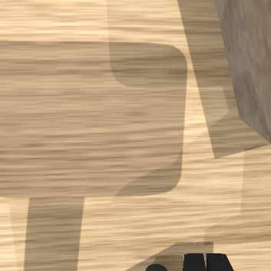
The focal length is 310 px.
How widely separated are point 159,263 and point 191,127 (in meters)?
0.048

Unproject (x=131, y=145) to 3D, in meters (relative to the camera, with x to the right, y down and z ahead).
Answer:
(-0.001, 0.003, 0.094)

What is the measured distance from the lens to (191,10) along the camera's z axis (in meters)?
0.083

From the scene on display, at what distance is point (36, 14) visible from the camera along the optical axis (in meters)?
0.085

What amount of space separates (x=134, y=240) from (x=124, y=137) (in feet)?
0.115

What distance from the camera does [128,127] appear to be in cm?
9.3

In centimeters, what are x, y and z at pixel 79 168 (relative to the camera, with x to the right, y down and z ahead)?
(-1.7, 1.0, 9.7)

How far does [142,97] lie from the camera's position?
90 mm

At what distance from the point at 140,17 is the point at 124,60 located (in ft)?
0.042

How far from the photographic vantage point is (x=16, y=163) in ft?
0.320

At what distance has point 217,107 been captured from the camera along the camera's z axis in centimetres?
9.0

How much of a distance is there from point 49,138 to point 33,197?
0.020 meters

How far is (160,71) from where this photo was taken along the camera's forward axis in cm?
8.8

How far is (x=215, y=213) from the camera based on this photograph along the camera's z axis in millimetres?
100

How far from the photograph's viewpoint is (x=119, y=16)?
0.084 m

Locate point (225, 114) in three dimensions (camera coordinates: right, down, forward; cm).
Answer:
(2.7, -0.6, 9.0)
